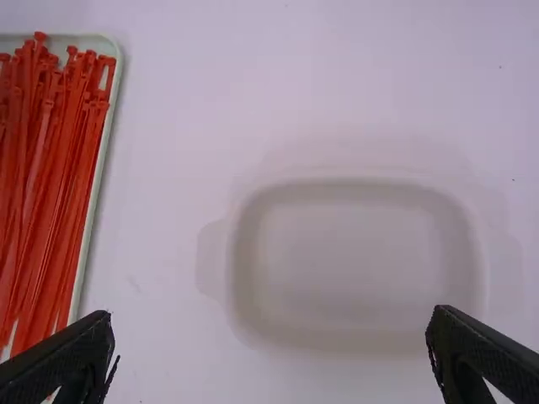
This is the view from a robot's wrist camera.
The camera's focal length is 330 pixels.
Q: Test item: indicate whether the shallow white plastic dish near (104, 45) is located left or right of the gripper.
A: left
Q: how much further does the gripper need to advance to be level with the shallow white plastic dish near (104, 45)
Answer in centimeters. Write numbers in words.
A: thirty-two centimetres
